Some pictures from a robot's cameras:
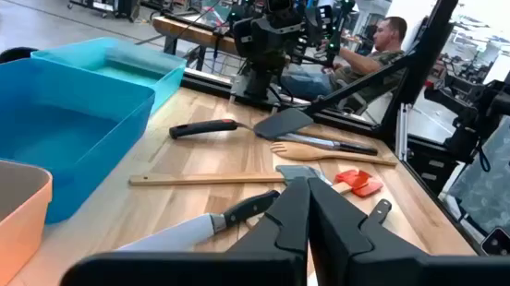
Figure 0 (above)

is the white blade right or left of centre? left
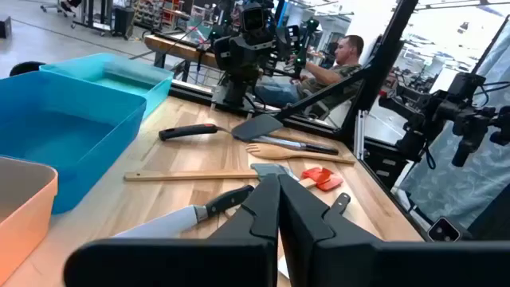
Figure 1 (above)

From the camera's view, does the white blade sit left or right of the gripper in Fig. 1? left
